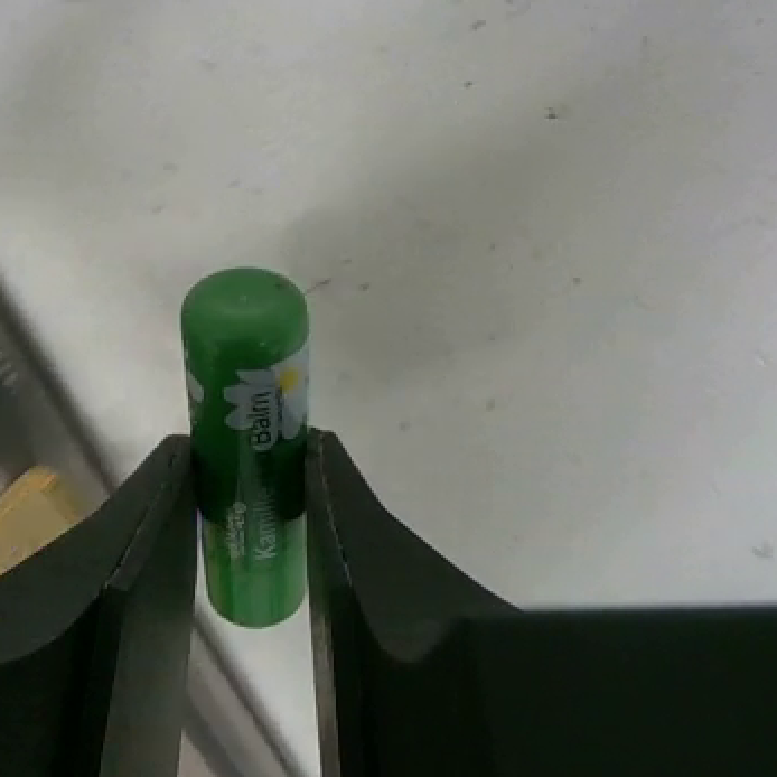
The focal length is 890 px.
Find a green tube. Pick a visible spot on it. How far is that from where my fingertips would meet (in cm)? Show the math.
Where the fingertips would meet: at (253, 452), depth ≈ 14.9 cm
Green tube: at (242, 319), depth ≈ 11.8 cm
Forward = object depth - fingertip depth = 11.8 - 14.9 = -3.1 cm
Right of the fingertips ≈ 0.0 cm
Down from the fingertips ≈ -2.2 cm
Distance = √(forward² + right² + down²) = √((-3.1)² + 0.0² + (-2.2)²) = 3.8 cm
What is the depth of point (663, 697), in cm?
3.2
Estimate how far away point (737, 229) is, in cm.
13.1
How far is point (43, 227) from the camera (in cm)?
17.8
